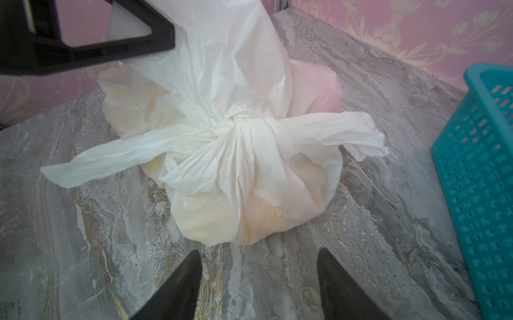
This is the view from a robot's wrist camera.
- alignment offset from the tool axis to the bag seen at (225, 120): left: 24 millimeters; up: 51 millimeters
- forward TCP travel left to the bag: 68 millimeters
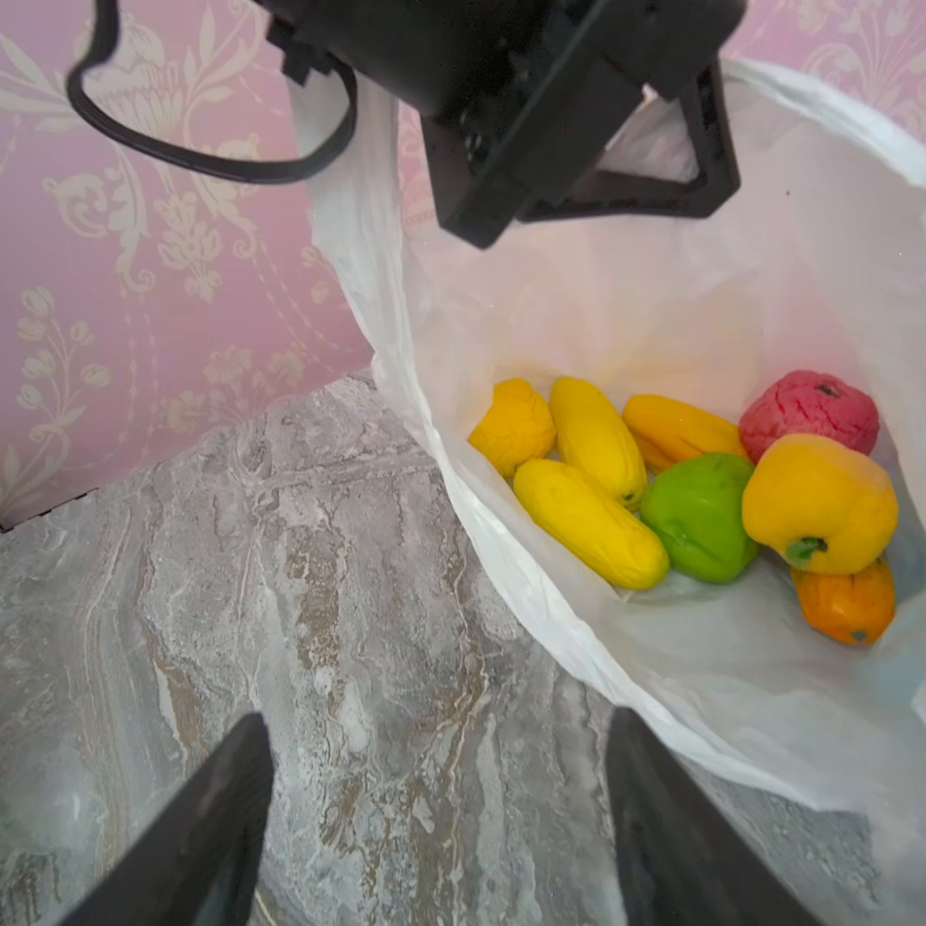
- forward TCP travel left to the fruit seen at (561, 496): 252 millimeters
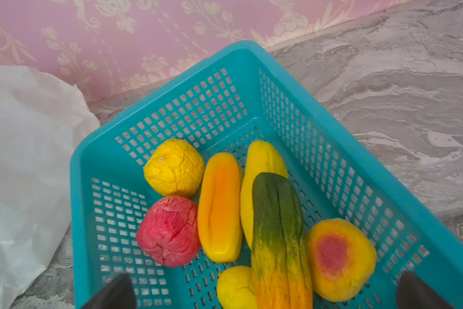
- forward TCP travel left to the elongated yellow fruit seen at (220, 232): 150 millimeters
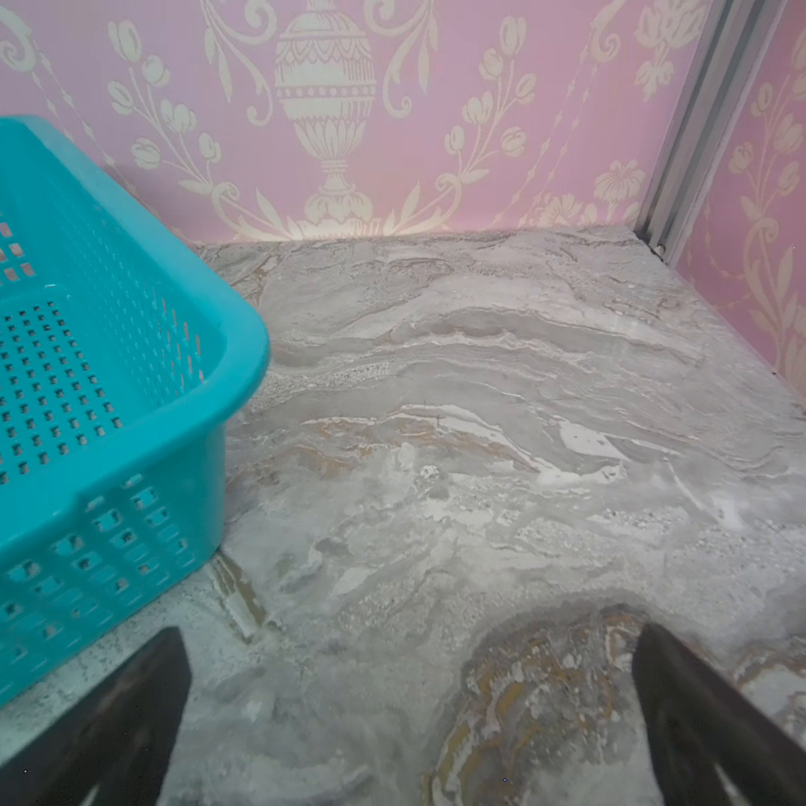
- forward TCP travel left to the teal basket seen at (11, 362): 211 millimeters
